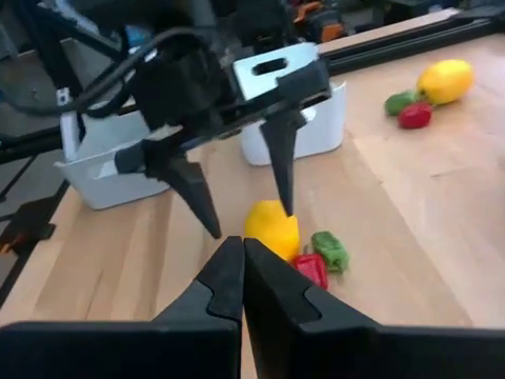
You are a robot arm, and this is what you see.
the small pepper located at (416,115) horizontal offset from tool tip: 230 mm to the right
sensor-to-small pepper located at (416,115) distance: 402 mm
